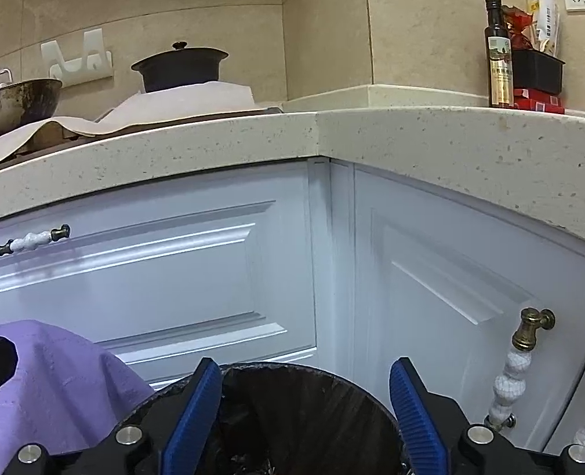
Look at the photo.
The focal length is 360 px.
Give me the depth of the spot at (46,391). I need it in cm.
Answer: Around 25.7 centimetres.
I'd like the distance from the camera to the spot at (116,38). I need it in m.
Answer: Around 0.802 metres.
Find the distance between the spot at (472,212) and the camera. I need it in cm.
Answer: Around 24.3 centimetres.
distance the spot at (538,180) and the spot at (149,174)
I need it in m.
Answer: Around 0.400 metres.
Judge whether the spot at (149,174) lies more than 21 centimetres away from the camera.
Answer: Yes.
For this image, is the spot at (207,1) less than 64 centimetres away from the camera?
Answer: No.
